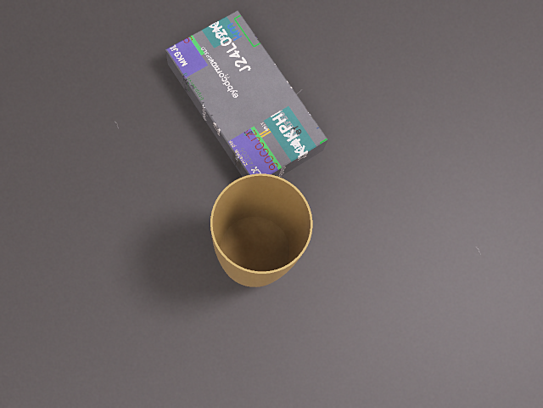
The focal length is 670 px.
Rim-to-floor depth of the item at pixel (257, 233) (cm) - 8.4 cm
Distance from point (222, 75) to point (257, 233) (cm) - 11.2 cm
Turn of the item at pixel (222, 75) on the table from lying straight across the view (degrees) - 57°
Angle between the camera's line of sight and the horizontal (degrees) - 75°
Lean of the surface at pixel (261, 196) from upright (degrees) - 3°
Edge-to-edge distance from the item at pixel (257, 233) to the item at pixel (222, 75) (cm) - 1.5 cm
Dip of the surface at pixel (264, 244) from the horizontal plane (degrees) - 0°
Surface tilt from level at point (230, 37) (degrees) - 0°
